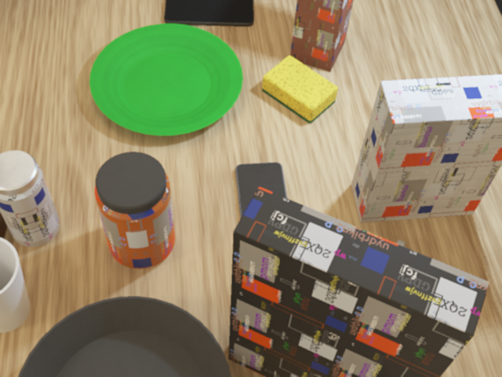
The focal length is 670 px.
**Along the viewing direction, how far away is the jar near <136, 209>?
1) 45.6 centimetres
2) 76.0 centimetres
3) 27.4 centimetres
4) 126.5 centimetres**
2

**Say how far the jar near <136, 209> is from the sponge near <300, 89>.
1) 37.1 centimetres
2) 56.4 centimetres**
1

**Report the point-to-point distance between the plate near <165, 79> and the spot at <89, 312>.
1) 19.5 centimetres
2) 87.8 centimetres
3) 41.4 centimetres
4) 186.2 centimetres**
3

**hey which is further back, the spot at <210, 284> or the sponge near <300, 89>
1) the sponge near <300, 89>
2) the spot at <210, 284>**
1

